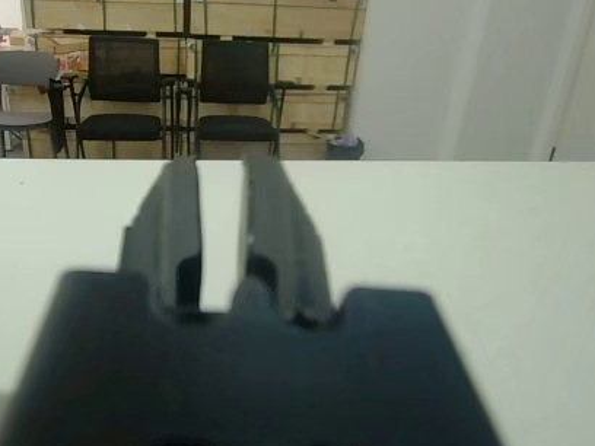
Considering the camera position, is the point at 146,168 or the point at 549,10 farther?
the point at 549,10

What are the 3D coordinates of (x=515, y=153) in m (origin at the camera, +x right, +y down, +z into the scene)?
(1.128, -0.371, 2.493)

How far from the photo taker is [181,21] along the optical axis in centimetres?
232.6

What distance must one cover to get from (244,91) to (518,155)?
4.880ft

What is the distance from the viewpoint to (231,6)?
2.339m

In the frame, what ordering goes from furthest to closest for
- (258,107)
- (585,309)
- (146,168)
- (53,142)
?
(258,107) > (53,142) > (146,168) > (585,309)

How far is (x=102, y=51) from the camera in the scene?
211.9 centimetres

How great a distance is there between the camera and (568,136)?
2.361 m

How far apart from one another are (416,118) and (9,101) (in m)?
2.284

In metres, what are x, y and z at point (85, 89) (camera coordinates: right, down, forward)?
(-1.154, -0.734, 2.170)

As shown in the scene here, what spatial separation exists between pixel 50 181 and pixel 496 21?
240.0 cm

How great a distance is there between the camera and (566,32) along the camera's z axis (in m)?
2.286

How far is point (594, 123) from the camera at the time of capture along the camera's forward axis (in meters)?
2.210

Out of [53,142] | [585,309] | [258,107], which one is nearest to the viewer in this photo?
[585,309]

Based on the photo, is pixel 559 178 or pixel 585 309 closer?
pixel 585 309

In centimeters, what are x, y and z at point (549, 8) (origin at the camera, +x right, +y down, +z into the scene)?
(119.8, -104.2, 225.6)

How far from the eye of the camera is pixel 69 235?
396mm

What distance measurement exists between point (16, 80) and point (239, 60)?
1.168 m

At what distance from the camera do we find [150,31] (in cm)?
230.4

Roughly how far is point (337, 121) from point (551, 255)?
7.596ft

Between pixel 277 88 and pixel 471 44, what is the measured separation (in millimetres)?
1016

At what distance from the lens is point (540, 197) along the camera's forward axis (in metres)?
0.634
